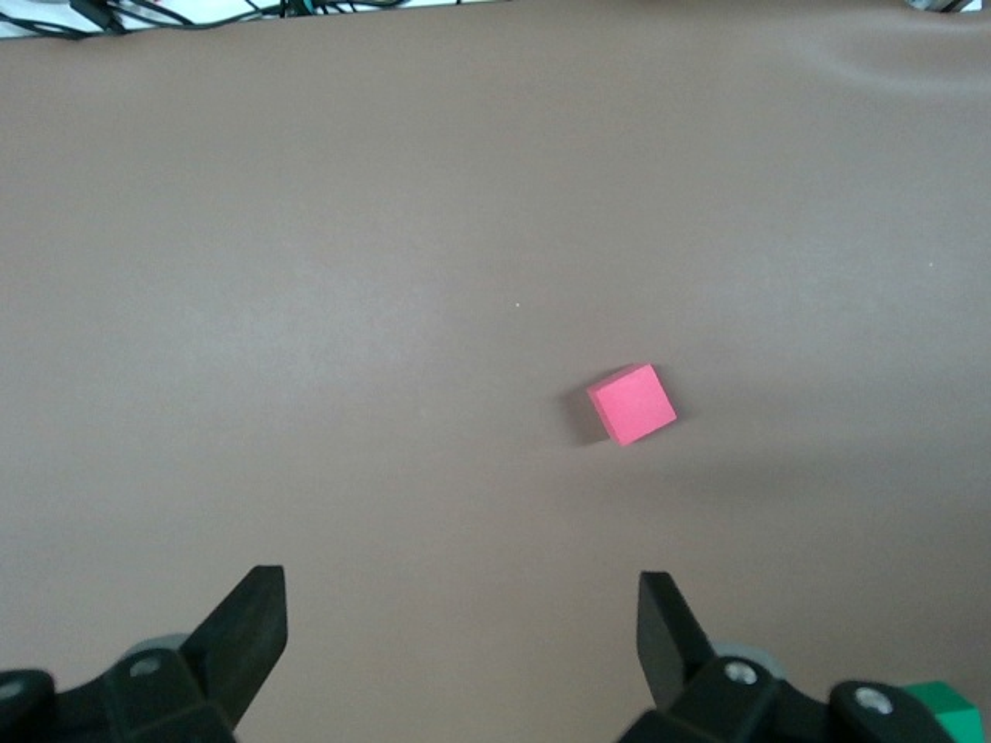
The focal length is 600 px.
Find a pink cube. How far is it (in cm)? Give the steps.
Location: (630, 401)
Edges: (601, 419), (662, 388)
Size in pixels = √((662 − 601)² + (419 − 388)²) = 68 px
Real size ≈ 6.4 cm
Distance = focal length × real size ÷ size in pixels = 600 × 6.4 ÷ 68 = 56.5 cm
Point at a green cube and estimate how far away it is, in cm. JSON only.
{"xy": [957, 715], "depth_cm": 58.4}
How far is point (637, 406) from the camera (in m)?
0.571
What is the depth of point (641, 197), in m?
0.622
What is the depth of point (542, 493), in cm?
63.4
